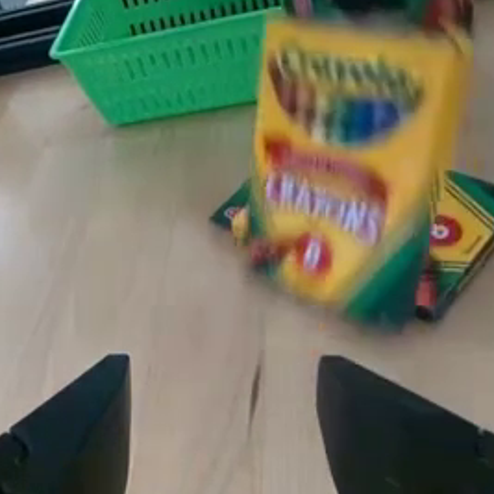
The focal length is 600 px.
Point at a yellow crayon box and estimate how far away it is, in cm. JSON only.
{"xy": [354, 154], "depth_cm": 20.1}
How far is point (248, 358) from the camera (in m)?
0.230
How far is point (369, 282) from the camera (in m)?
0.211
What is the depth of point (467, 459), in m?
0.068
